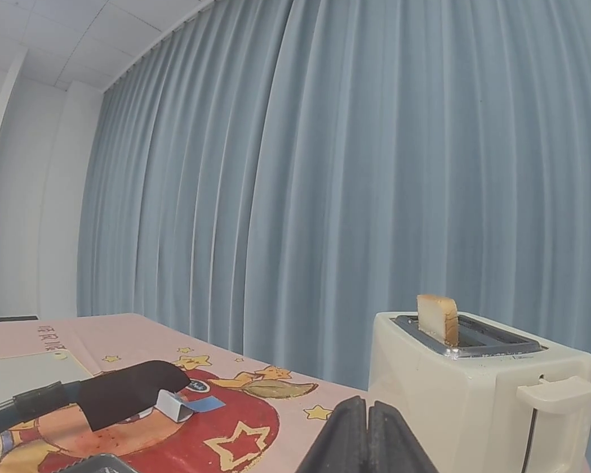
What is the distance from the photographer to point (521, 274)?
66.2 cm

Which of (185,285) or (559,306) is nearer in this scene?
(559,306)

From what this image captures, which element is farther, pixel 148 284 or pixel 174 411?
pixel 148 284

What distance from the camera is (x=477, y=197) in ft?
2.602

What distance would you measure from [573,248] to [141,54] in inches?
146.47

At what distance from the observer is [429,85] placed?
912 mm

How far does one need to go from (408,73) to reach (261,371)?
107.8 centimetres

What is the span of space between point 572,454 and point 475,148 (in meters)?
0.920

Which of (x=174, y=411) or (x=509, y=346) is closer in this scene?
(x=509, y=346)

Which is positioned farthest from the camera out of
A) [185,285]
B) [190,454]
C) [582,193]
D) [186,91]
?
[186,91]

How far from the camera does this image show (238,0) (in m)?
1.772

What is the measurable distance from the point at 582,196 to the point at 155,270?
2.174 m

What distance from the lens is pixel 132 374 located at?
1.150 ft

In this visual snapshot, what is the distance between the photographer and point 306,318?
1.140m

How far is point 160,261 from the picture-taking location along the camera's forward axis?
1.822 metres

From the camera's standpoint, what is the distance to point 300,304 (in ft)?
3.768

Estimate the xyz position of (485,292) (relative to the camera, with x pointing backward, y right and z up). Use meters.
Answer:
(-0.748, 0.568, -0.170)

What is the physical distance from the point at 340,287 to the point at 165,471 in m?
0.834

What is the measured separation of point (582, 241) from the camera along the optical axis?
56.5cm

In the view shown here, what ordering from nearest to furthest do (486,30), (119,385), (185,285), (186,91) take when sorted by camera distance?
(119,385) → (486,30) → (185,285) → (186,91)

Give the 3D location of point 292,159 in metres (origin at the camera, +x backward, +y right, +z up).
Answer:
(-1.271, -0.021, 0.334)

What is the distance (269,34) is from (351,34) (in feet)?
1.936

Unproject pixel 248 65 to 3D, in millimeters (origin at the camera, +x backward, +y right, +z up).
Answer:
(-1512, -289, 930)
